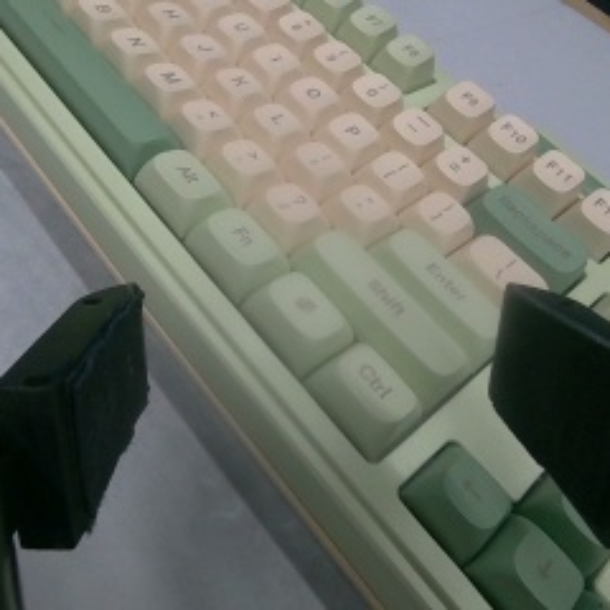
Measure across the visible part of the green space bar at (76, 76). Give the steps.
True size ≈ 1.7 cm
Edge pixels: (59, 93), (100, 56)
Size in pixels = √((100 − 59)² + (93 − 56)²) = 55 px
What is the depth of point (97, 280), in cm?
15.1
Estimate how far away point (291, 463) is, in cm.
12.0
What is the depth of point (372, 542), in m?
0.110
